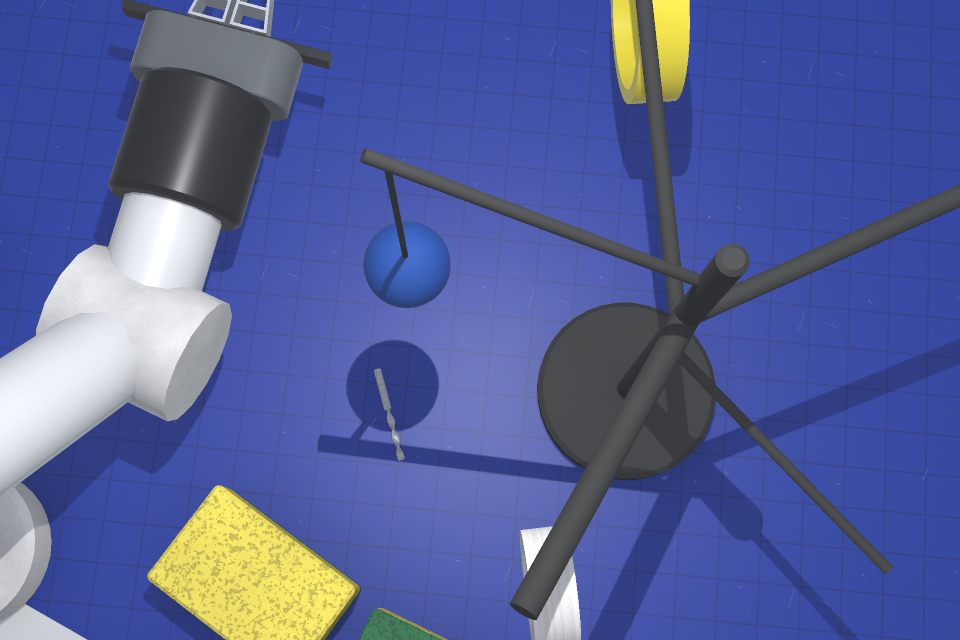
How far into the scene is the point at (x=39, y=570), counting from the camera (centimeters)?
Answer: 68.9
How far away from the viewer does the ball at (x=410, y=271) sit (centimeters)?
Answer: 52.7
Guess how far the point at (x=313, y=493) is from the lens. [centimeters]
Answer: 71.6
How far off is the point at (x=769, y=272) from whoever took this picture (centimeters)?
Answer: 51.9
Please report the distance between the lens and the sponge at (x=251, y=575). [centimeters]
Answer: 66.8
